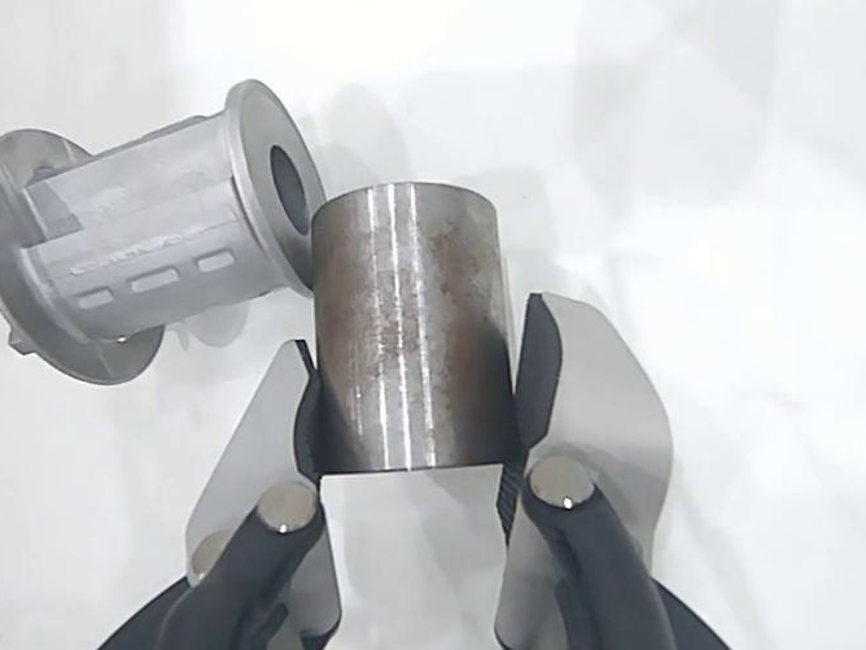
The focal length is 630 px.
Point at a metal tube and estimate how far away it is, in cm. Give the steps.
Pixel: (407, 310)
Endpoints: (405, 181), (418, 469)
Size in the image = √((418 - 405)² + (469 - 181)²) = 288 px
Real size ≈ 4.8 cm
Distance = focal length × real size / size in the image = 630 × 4.8 / 288 = 10.5 cm
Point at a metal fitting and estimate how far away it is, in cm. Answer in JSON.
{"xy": [135, 243], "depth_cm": 12.4}
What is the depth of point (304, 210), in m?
0.142
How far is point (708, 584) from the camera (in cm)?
14.6
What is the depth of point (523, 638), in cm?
8.9
